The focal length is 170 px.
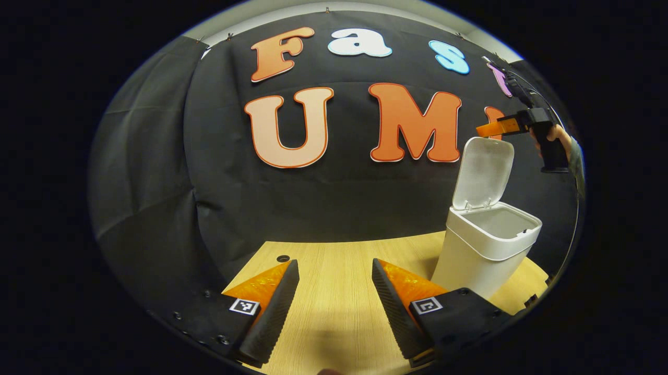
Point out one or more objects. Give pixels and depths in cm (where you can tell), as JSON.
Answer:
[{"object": "white bin", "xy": [487, 250]}, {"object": "wooden table", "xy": [334, 312], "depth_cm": 32.0}]

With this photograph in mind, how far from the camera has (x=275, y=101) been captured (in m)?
0.515

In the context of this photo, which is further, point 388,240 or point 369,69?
point 388,240

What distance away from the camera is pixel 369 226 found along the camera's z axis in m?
0.659

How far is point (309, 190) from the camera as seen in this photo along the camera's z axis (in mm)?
615

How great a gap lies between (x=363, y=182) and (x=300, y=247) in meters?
0.403

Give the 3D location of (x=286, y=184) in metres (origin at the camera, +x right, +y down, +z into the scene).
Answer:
(-0.175, -0.026, 0.614)

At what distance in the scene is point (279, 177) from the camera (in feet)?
1.991

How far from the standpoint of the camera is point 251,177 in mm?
616

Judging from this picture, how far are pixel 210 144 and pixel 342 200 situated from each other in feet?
1.915

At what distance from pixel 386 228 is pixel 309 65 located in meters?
0.821

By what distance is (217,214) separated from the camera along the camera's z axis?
1.879ft

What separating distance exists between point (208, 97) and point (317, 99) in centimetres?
46.2

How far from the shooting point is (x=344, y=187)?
1.993 ft

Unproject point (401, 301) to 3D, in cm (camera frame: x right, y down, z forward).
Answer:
(3.9, 7.2, 6.9)

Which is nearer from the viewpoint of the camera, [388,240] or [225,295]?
[225,295]

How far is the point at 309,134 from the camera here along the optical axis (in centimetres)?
54.4
